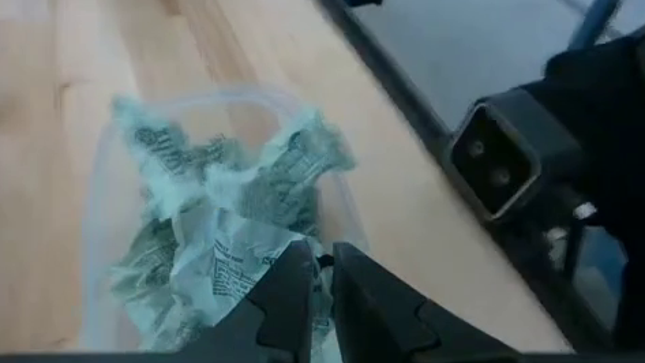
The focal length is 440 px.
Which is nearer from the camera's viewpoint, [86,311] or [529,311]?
[86,311]

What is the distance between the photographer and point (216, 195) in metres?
0.157

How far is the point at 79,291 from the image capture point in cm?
18.1

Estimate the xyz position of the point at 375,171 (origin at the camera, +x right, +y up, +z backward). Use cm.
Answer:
(2.8, 0.5, -24.1)

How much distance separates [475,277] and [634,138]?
1.399 feet

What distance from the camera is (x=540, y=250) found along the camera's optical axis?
0.703 ft

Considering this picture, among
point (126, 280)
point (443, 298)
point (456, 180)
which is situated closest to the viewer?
point (126, 280)

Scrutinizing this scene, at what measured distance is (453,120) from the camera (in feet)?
0.874

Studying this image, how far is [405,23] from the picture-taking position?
176.6cm

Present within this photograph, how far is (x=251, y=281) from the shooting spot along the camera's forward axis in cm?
14.7

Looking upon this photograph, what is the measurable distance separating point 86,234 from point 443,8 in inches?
75.51

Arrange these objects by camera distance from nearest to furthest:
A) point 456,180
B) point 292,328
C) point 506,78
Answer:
point 292,328, point 456,180, point 506,78

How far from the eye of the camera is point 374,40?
12.14 inches

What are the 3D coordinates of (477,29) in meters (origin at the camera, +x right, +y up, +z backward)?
(0.608, 0.601, -1.804)

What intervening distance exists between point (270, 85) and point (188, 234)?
0.143 meters

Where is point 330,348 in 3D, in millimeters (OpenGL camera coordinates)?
(2, -52, -136)

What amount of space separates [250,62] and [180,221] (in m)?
0.158

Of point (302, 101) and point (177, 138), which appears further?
point (302, 101)

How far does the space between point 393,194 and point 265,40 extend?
141 millimetres

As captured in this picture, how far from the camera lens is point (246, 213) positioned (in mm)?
155

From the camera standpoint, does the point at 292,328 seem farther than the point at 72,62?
No

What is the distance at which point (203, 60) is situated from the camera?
0.276m

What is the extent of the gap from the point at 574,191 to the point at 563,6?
2.149 meters
